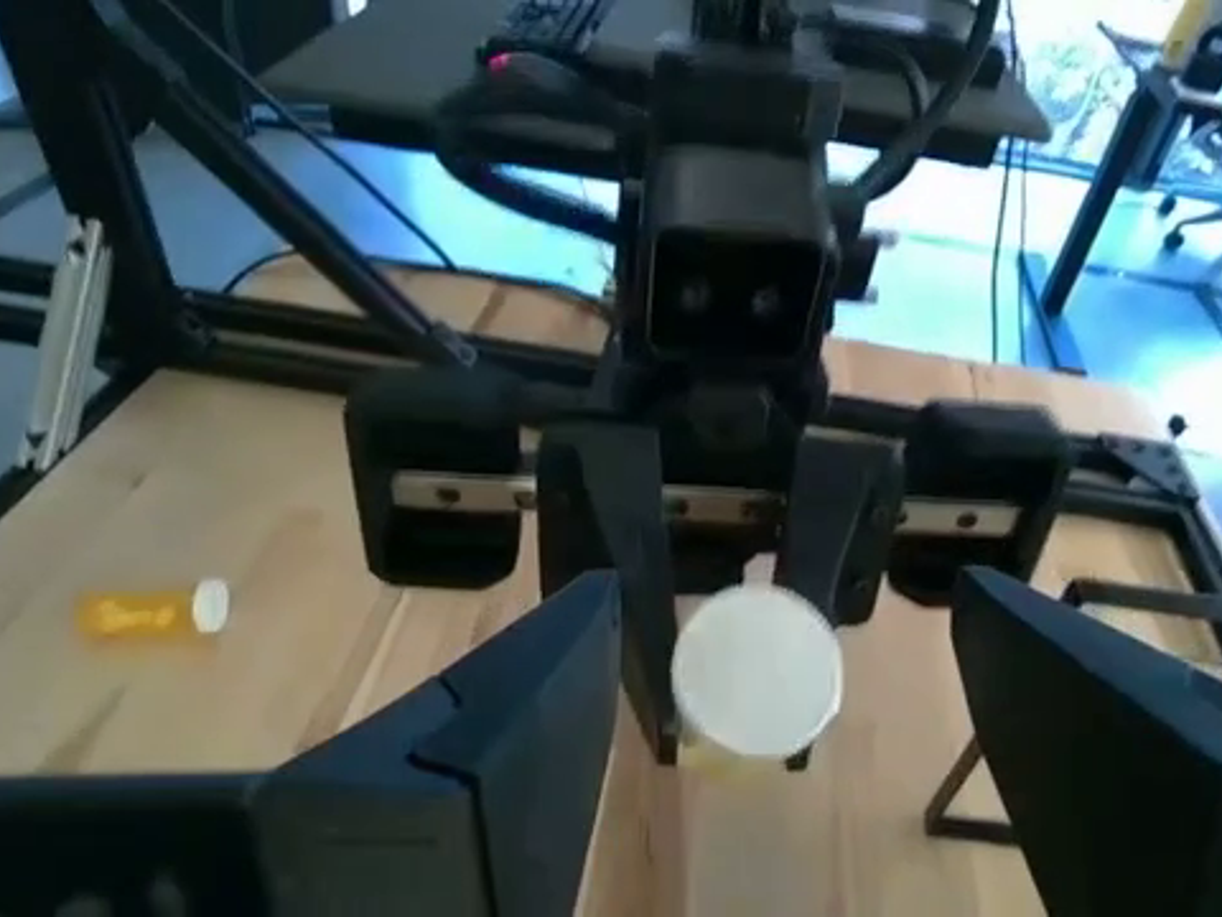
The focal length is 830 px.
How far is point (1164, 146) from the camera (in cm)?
321.2
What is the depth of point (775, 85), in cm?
22.6
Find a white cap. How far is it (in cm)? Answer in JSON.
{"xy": [759, 648], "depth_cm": 14.2}
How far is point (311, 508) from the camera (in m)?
0.491
